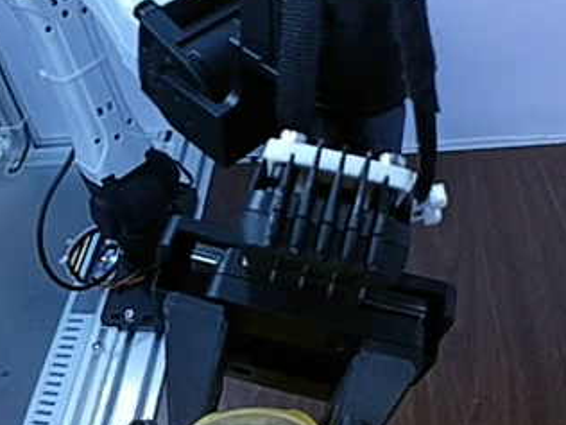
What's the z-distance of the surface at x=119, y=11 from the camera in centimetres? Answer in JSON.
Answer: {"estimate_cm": 28.7}
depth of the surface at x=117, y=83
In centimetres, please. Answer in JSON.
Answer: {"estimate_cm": 48.6}
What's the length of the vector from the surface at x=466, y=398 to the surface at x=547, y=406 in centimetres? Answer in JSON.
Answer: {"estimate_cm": 7.2}
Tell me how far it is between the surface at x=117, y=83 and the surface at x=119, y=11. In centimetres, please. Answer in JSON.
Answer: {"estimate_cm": 20.7}
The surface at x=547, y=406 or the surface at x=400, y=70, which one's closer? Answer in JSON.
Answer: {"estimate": "surface at x=400, y=70"}
